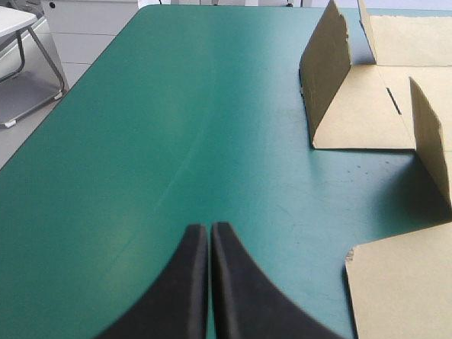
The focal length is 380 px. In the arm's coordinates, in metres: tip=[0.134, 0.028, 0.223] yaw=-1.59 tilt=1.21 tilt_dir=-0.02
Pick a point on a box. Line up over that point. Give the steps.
Box: pixel (360, 101)
Where the gripper would land: below the image
Gap right in the image ~ 0.194 m
Gap up in the image ~ 0.318 m
Image right, in the arm's axes = (cos(yaw), sin(yaw)) = (cos(-1.59), sin(-1.59)) = (-0.019, -1.000)
Image up, in the arm's axes = (-sin(yaw), cos(yaw)) = (1.000, -0.019)
Move = gap right * image right + gap up * image up = 0.194 * (-0.019, -1.000) + 0.318 * (1.000, -0.019) = (0.314, -0.200) m
Target = tip + move = (0.134, 0.028) + (0.314, -0.200) = (0.448, -0.172) m
Distance to move = sqrt(0.314**2 + (-0.200)**2) = 0.372 m
Lined up before the move (within 0.02 m)? 0.372 >= 0.02, so no
